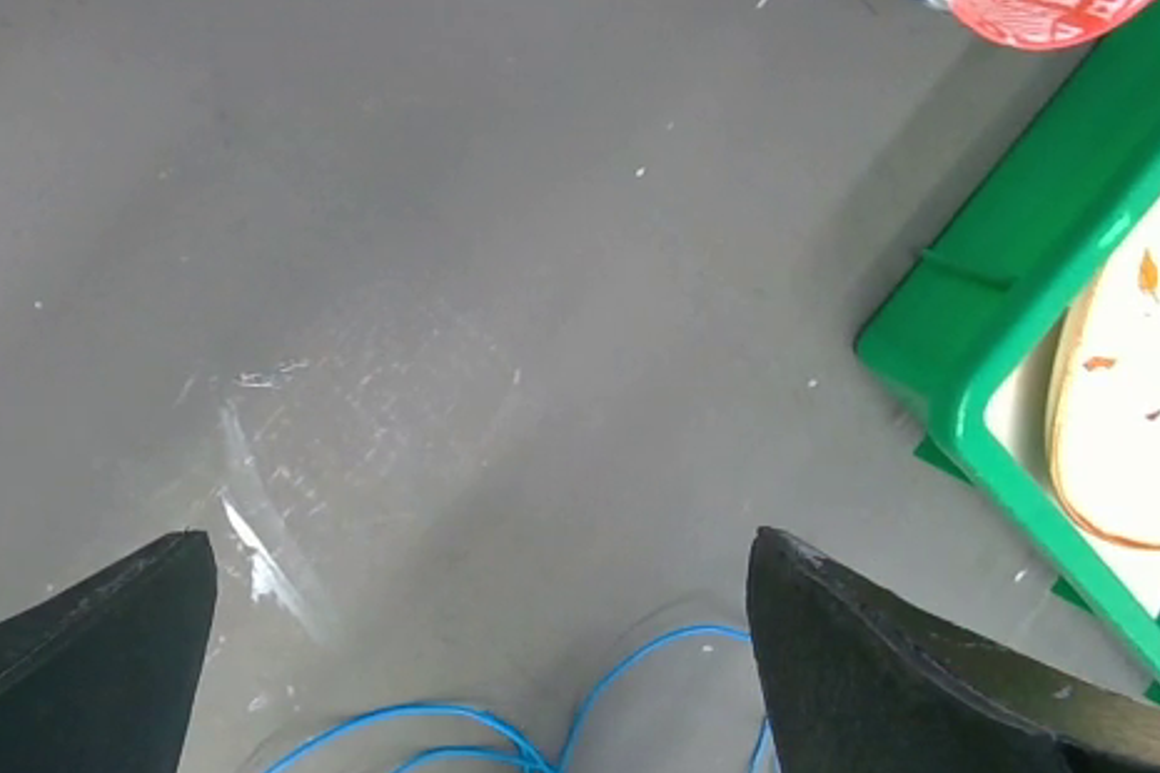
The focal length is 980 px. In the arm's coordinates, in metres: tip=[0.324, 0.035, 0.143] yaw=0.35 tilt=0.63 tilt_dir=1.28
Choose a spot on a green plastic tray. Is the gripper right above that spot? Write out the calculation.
Green plastic tray: pixel (984, 295)
Spot straight below the gripper: (285, 338)
Error right in the picture ≈ 0.202 m
Error up in the picture ≈ 0.001 m
Picture right, in the arm's axes = (cos(yaw), sin(yaw)) = (cos(0.35), sin(0.35)) = (0.939, 0.343)
Picture up, in the arm's axes = (-sin(yaw), cos(yaw)) = (-0.343, 0.939)
Move = error right × picture right + error up × picture up = 0.202 × (0.939, 0.343) + 0.001 × (-0.343, 0.939) = (0.189, 0.070) m
New position = tip + move = (0.324, 0.035) + (0.189, 0.070) = (0.513, 0.105) m
Length of the move = √(0.189² + 0.070²) = 0.202 m
Lined up (within 0.02 m)? 0.202 ≥ 0.02, so no
